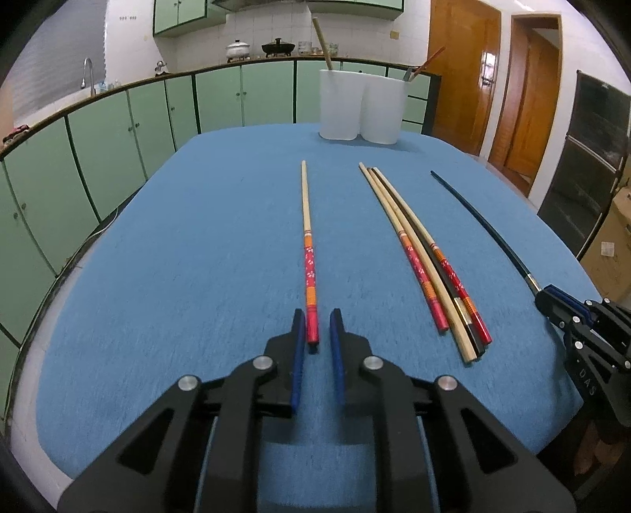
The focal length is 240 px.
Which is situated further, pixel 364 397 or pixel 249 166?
pixel 249 166

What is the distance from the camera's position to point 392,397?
0.197 feet

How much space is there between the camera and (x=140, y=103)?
3.374 feet

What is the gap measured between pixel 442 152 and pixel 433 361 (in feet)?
1.39

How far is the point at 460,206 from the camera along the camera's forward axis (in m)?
0.24

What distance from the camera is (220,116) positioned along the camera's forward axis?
180.4 centimetres

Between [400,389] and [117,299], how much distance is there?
0.592ft

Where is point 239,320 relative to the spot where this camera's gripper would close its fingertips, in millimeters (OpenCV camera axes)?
(-43, -1, -3)

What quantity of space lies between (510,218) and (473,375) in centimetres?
23.3

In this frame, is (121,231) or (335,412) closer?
(335,412)

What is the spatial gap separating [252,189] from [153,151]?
1.69 metres

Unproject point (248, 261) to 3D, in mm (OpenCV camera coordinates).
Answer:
(-47, 2, 160)

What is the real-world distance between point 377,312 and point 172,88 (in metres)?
2.16

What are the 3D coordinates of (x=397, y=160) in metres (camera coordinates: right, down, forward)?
(0.118, -0.144, 0.321)

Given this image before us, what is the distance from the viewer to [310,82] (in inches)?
62.35

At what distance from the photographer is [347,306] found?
137 millimetres

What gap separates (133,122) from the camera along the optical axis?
1.02m

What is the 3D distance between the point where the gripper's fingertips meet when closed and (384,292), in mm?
46

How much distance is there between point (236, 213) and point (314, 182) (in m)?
0.09

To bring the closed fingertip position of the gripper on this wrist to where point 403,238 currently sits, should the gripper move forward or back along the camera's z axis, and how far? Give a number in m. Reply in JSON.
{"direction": "forward", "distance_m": 0.048}

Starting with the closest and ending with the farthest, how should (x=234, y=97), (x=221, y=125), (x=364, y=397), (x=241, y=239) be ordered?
(x=364, y=397) < (x=241, y=239) < (x=234, y=97) < (x=221, y=125)

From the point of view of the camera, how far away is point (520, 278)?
157 millimetres

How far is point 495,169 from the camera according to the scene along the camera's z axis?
204.0 cm

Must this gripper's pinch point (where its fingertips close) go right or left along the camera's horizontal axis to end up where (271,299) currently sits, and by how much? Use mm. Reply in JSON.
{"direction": "left", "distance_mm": 27}

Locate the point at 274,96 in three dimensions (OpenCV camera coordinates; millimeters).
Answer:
(-357, -1356, 1681)

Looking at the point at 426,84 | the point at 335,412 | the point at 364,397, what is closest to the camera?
the point at 364,397
